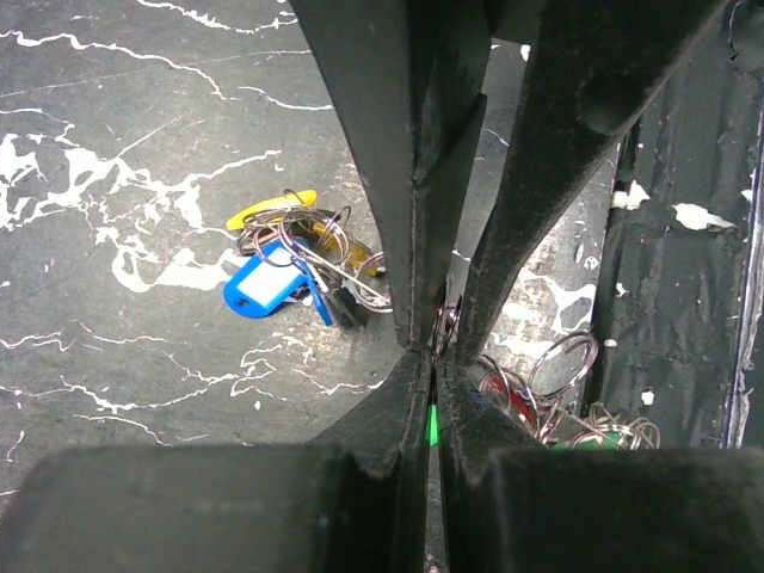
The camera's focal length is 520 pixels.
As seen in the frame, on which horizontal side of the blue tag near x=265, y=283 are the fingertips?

Right.

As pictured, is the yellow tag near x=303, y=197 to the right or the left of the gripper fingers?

Left.

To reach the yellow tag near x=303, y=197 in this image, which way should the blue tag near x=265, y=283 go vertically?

Up.

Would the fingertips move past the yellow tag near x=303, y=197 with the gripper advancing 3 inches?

Nope.

